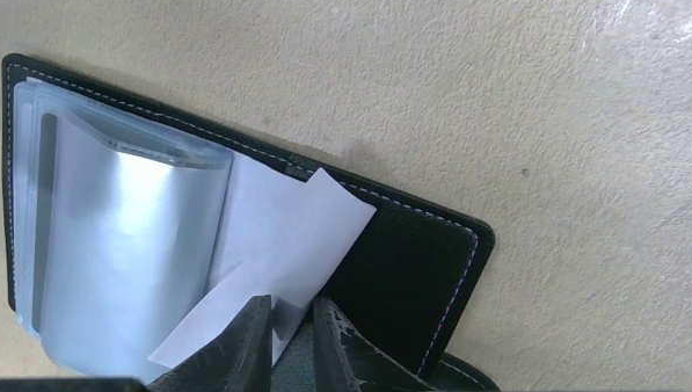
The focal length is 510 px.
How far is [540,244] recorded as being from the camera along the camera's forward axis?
0.426 feet

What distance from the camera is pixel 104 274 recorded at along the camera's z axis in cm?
14.6

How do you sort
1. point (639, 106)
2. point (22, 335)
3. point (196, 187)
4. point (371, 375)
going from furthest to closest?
point (22, 335) → point (196, 187) → point (639, 106) → point (371, 375)

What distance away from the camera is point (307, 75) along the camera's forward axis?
134 millimetres

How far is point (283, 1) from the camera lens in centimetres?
13.0

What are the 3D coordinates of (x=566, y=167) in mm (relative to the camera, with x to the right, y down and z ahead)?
(51, -6, 123)

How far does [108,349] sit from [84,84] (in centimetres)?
8.5

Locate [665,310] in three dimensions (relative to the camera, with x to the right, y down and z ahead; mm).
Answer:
(76, 28, 126)

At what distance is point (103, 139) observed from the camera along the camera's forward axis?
5.20 inches

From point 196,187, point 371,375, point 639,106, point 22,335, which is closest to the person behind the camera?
point 371,375

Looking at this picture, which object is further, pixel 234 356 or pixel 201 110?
pixel 201 110

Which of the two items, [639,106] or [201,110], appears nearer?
[639,106]

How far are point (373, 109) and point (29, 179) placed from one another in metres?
0.111

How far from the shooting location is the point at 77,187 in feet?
0.457

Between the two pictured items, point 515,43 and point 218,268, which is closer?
point 515,43

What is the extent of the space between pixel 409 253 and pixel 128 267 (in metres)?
0.082

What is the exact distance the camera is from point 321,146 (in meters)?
0.138

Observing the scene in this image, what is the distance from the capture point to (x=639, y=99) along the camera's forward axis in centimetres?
11.5

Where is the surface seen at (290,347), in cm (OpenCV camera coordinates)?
(-1.7, 4.7, 15.2)

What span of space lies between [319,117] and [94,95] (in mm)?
71

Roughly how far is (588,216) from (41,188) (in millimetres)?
155

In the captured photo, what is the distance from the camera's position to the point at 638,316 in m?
0.128
